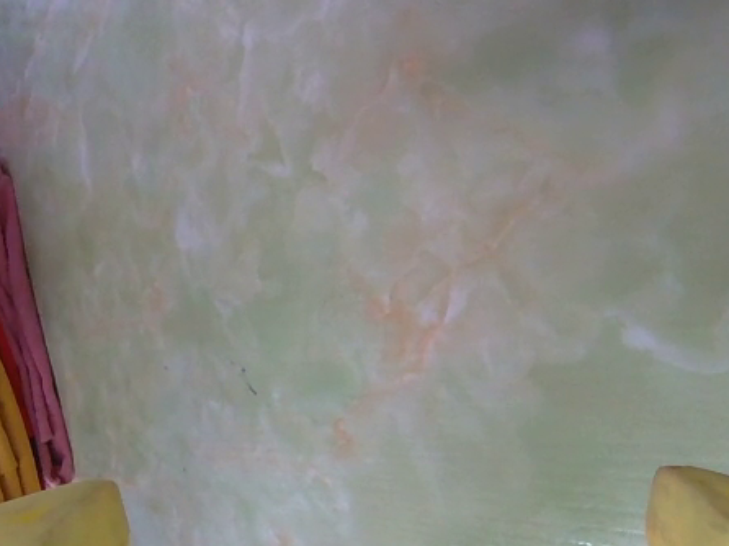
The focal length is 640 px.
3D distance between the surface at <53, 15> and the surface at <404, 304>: 10 inches
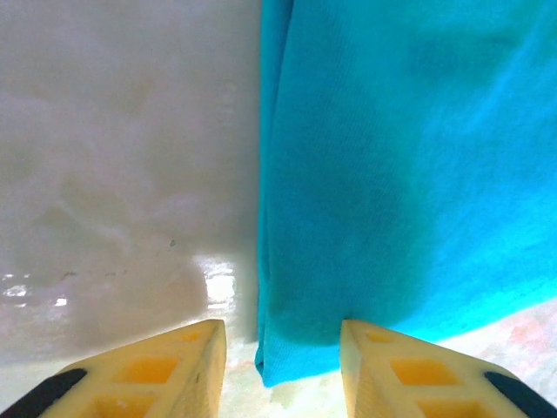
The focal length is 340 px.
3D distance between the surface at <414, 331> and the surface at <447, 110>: 3 inches
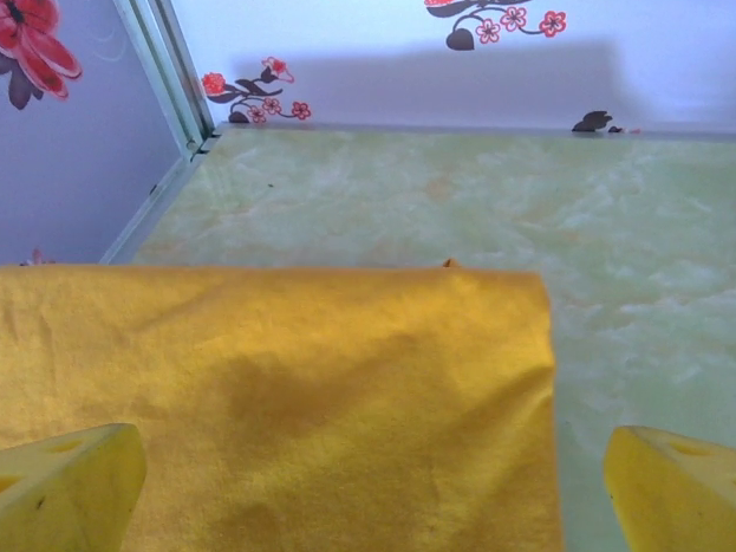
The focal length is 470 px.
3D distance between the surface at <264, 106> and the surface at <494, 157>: 10 inches
